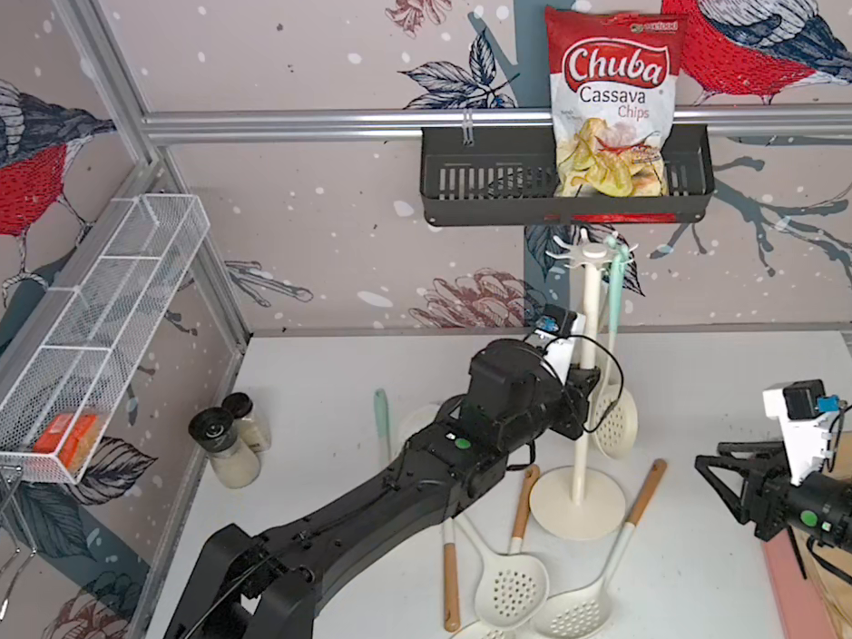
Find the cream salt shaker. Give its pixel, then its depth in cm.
(254, 437), 102.7 cm
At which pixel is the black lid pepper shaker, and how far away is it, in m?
(212, 428), 0.957 m
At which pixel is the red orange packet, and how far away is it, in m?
(72, 437), 0.665 m
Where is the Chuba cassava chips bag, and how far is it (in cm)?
(615, 76), 83.0 cm
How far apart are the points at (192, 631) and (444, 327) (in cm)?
86.3
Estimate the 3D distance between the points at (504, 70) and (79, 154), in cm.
57.1
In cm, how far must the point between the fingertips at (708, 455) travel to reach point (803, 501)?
11.7
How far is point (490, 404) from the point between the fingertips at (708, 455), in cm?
24.3
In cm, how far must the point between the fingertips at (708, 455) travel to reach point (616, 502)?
29.3
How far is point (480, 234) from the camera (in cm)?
114.4
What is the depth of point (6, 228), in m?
0.746
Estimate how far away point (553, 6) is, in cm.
86.5
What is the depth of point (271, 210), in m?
1.097
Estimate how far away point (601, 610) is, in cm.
87.8
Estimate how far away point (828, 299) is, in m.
1.248
